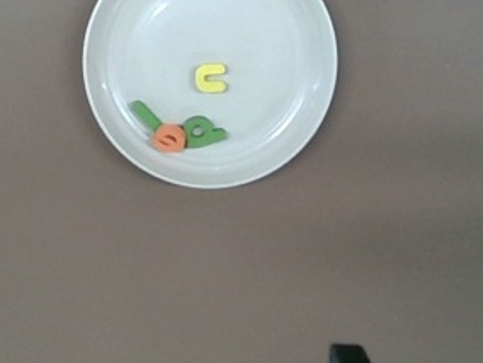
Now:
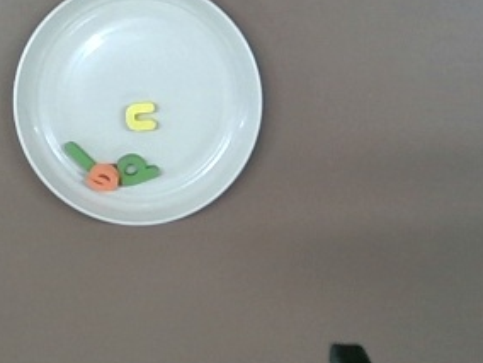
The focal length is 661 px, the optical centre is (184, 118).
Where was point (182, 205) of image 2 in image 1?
[249, 170]
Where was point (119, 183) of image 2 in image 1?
[185, 144]
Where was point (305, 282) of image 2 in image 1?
[369, 254]
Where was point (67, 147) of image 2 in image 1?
[134, 106]
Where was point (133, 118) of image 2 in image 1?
[202, 79]
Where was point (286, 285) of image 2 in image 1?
[349, 256]
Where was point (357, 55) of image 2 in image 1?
[438, 23]
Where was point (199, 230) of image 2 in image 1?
[264, 197]
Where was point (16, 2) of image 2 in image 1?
out of view
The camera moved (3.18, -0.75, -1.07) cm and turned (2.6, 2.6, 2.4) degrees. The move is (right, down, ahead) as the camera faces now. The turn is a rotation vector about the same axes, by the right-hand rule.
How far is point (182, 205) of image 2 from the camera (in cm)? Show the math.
In image 1: (249, 170)
Lens distortion: small
Corrected for the turn = (249, 170) rotated by (-2.6, -2.6, -2.4) degrees = (222, 198)
Parallax in x = 222 - 182 = 40 px
Pixels from centre = 222 - 184 = 38 px
Depth = (focal length · move right - pixels from centre · move ahead) / parallax = (661 · 3.18 - 38 · (-1.07)) / 40 = (2101.98 - (-40.66)) / 40 = 2142.64 / 40 = 53.6 cm
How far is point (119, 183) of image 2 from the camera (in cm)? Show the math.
In image 1: (185, 144)
Lens distortion: small
Corrected for the turn = (185, 144) rotated by (-2.6, -2.6, -2.4) degrees = (157, 175)
Parallax in x = 157 - 119 = 38 px
Pixels from centre = 157 - 184 = -27 px
Depth = (focal length · move right - pixels from centre · move ahead) / parallax = (661 · 3.18 - (-27) · (-1.07)) / 38 = (2101.98 - 28.89) / 38 = 2073.09 / 38 = 54.6 cm
